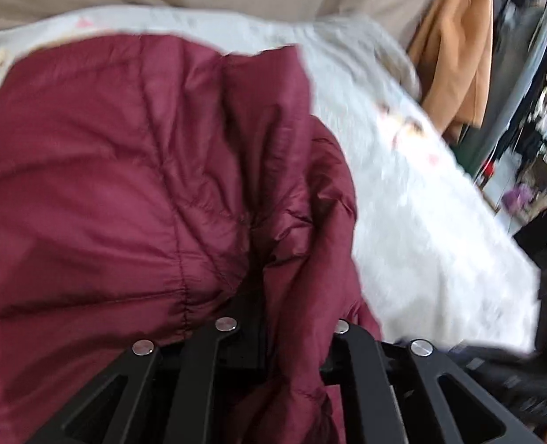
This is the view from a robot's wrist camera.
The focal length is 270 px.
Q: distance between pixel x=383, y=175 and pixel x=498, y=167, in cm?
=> 424.5
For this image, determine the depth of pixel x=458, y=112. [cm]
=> 57.4
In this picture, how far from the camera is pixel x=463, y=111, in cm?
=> 56.0
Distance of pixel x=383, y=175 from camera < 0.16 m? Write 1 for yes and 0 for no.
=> 0
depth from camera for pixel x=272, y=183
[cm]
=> 10.6
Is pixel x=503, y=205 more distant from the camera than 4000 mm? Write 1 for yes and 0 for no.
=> 0
